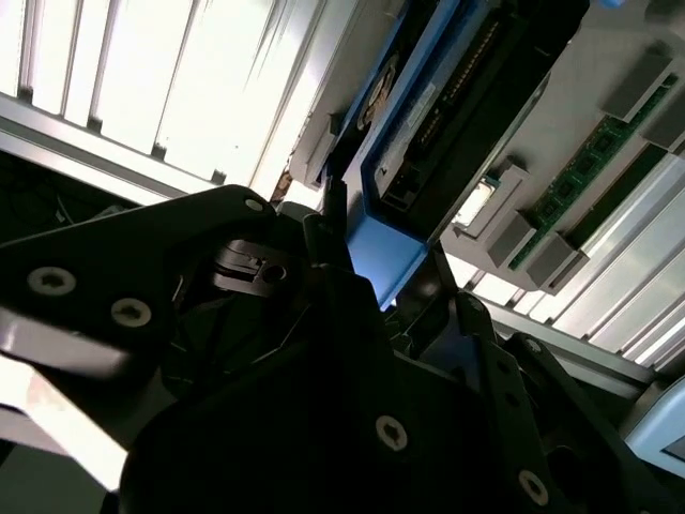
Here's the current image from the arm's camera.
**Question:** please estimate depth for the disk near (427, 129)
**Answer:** Around 11.1 centimeters

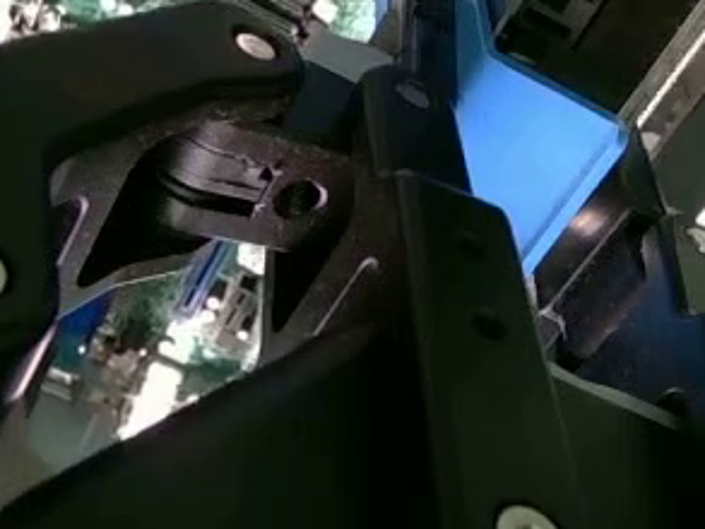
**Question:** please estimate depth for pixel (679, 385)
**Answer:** Around 10.2 centimeters

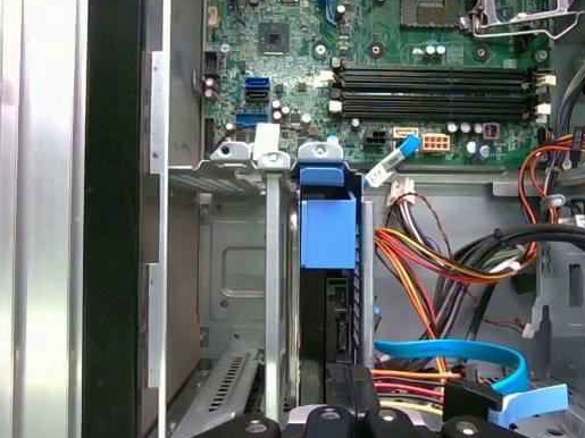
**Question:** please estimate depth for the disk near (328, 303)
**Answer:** Around 17.7 centimeters

